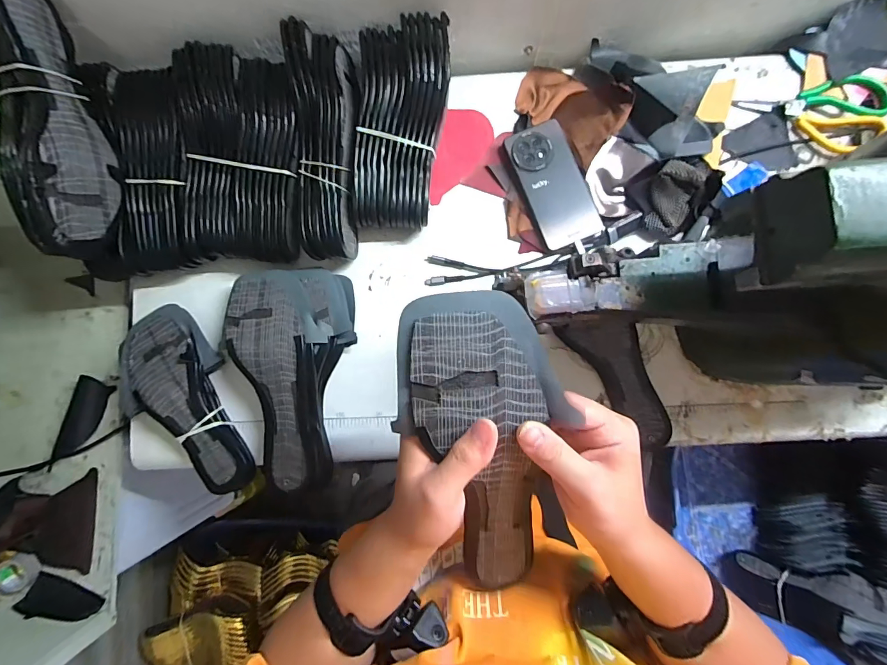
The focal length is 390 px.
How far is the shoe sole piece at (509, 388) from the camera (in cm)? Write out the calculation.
Edge pixels: (402, 312), (530, 564)
Actual size ≈ 21.4 cm
Size in pixels = √((530 − 402)² + (564 − 312)²) = 283 px
Distance from the camera = focal length × actual size ÷ size in pixels = 390 × 21.4 ÷ 283 = 29.5 cm
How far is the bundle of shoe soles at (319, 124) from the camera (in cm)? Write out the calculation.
Edge pixels: (300, 20), (323, 260)
Actual size ≈ 29.5 cm
Size in pixels = √((323 − 300)² + (260 − 20)²) = 241 px
Distance from the camera = focal length × actual size ÷ size in pixels = 390 × 29.5 ÷ 241 = 47.7 cm
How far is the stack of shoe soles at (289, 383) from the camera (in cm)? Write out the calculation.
Edge pixels: (289, 270), (289, 493)
Actual size ≈ 27.4 cm
Size in pixels = 493 − 270 = 223 px
Distance from the camera = focal length × actual size ÷ size in pixels = 390 × 27.4 ÷ 223 = 47.9 cm
